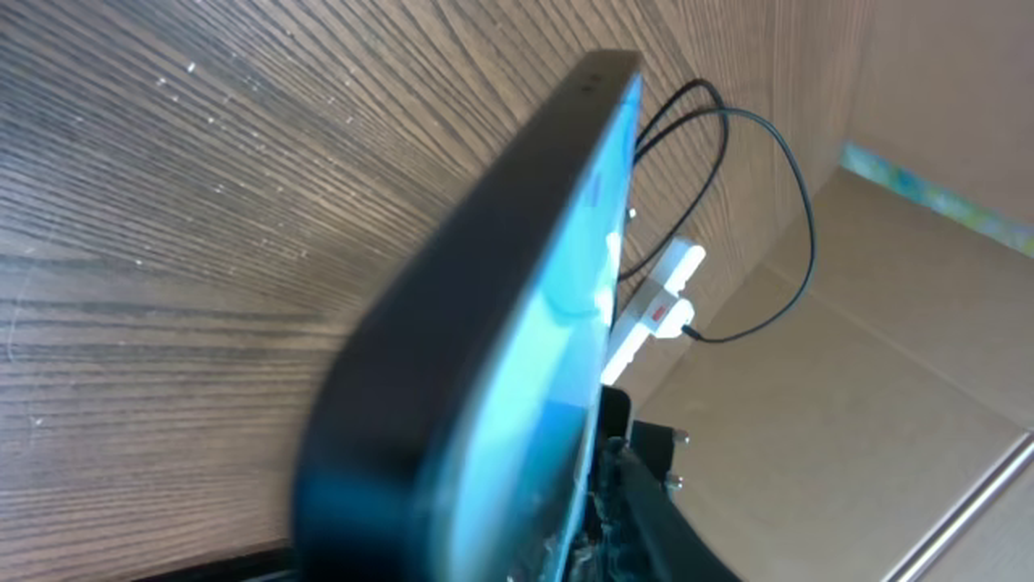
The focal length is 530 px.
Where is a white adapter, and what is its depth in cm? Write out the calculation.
Position in the image: (658, 312)
Edges: (630, 300), (679, 334)
Size in the image = sqrt((679 - 630)**2 + (334 - 300)**2) = 60 px
True size ~ 6.6 cm
Depth = focal length * true size / size in the image = 530 * 6.6 / 60 = 58.3 cm
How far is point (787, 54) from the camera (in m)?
0.502
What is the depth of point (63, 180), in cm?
17.5
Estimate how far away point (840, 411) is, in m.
0.837
